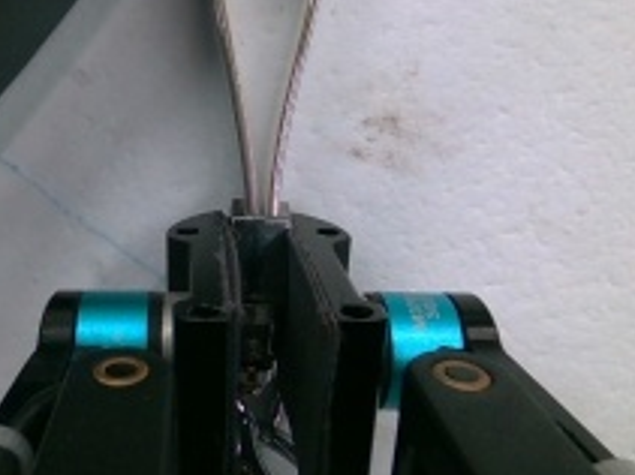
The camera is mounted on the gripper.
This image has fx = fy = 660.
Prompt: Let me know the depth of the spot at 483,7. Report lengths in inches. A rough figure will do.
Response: 5 inches.

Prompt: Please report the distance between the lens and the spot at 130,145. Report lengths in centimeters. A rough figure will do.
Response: 11 centimeters.

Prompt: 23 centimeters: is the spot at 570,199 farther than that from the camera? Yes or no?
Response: No.

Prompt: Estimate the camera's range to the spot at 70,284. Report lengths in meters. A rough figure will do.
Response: 0.11 meters.

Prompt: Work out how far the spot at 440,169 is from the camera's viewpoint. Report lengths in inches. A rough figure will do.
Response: 5 inches.

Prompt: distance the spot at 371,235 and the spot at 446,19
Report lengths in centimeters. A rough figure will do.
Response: 4 centimeters.

